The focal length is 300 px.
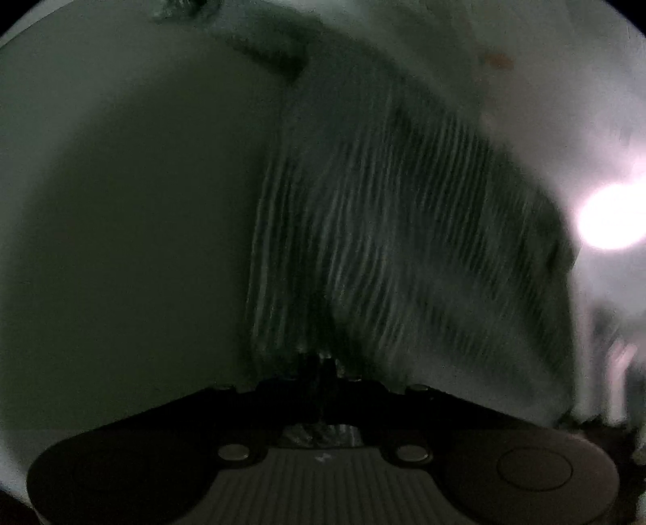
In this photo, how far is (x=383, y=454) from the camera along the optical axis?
0.061 meters

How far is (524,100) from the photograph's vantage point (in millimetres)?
349

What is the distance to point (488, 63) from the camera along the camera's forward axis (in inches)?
12.88

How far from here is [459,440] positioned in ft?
0.206

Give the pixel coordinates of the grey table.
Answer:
(120, 222)

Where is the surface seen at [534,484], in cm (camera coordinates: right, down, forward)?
(4.3, 4.0, 4.2)

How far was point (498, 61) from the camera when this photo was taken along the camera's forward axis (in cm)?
31.7

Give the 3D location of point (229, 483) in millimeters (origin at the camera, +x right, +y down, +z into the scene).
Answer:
(-20, 38, 50)

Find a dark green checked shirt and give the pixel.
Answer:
(387, 225)

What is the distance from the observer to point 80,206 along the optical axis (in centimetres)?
12.8

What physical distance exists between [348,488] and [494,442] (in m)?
0.038

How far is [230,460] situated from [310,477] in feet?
0.061

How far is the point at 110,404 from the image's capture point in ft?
0.381

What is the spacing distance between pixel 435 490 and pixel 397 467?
0.037ft

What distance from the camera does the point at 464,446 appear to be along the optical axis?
0.061m

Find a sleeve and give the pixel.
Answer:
[266, 53]
